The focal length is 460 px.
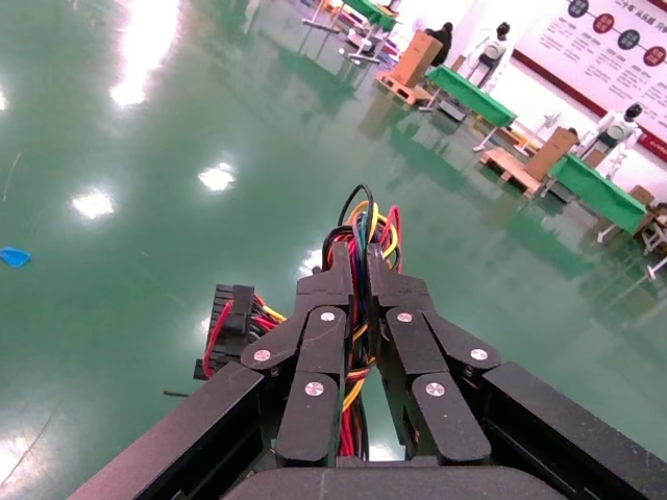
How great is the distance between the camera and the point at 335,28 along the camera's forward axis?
7553 mm

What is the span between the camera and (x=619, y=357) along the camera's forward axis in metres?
3.64

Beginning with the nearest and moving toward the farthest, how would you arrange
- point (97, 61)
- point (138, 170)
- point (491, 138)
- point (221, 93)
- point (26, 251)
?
point (26, 251), point (138, 170), point (97, 61), point (221, 93), point (491, 138)

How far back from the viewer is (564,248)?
521.5cm

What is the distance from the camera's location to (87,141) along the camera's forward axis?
2.06 m

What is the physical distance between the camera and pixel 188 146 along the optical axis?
2497 millimetres

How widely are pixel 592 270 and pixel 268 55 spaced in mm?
4237

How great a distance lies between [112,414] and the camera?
1.25 m

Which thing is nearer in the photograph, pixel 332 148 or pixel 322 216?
pixel 322 216

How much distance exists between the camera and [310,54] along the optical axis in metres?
5.50

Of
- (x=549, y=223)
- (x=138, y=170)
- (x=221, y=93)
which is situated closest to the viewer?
(x=138, y=170)

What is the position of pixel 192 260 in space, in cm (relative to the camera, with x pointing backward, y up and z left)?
(-187.1, -4.5, 58.5)

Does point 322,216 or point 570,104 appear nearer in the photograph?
point 322,216

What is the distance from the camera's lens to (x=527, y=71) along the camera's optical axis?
7486 millimetres

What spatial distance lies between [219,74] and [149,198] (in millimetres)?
1895

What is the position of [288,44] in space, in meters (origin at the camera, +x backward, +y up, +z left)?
(-5.353, 2.425, 0.537)

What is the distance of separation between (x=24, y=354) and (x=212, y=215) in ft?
3.50

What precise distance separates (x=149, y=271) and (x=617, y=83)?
25.825ft

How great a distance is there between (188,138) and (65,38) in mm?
971

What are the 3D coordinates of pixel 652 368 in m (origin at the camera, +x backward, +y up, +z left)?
(-3.873, -1.011, -2.728)

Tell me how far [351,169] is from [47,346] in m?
2.61

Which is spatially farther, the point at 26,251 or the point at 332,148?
the point at 332,148

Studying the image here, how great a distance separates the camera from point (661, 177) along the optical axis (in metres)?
7.03
